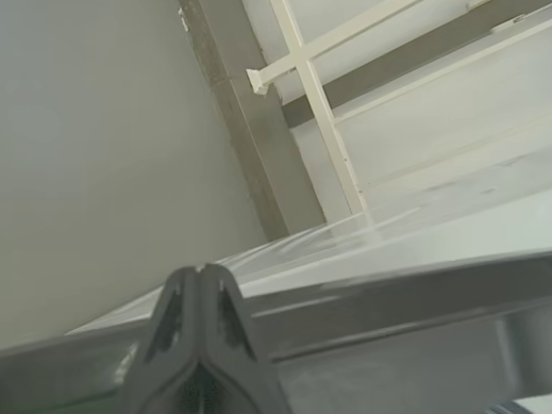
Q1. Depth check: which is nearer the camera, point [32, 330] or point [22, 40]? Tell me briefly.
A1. Point [32, 330], I think.

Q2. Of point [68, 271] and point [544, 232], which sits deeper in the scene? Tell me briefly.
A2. The more distant is point [68, 271].

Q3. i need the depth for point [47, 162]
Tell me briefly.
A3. Around 79.4 centimeters.

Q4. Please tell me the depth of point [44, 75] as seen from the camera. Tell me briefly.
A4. I'd say 83.4 centimeters.

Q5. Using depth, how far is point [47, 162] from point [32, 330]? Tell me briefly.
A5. They're about 26.6 centimeters apart.

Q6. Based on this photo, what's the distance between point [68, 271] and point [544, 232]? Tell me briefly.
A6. Close to 64.4 centimeters.

